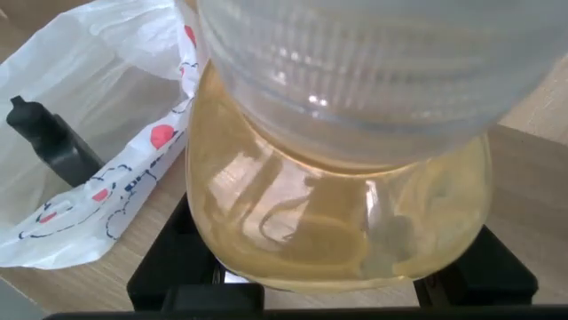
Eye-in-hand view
Query: quick q: the spot at (x=75, y=284) under 19 cm from the cam? Reply YES or NO.
Result: NO
Query: In this picture, how far from the camera is the spot at (x=154, y=148) in centimetres? Tell me briefly.
Result: Roughly 29.2 cm.
Query: How far does the camera sit from the spot at (x=43, y=257) in centimetres? Answer in a sentence.
Result: That's 28.5 cm.
Query: Which one is closer up, the spot at (x=548, y=194) or the spot at (x=49, y=219)? Tell me briefly.
Result: The spot at (x=49, y=219).
Query: Depth estimate for the spot at (x=44, y=89), please. Measure in centimetres. Tell me briefly.
Result: 33.1 cm, roughly.
Query: What's the depth to the spot at (x=521, y=252) in centimetres? Tell me briefly.
Result: Roughly 31.8 cm from the viewpoint.
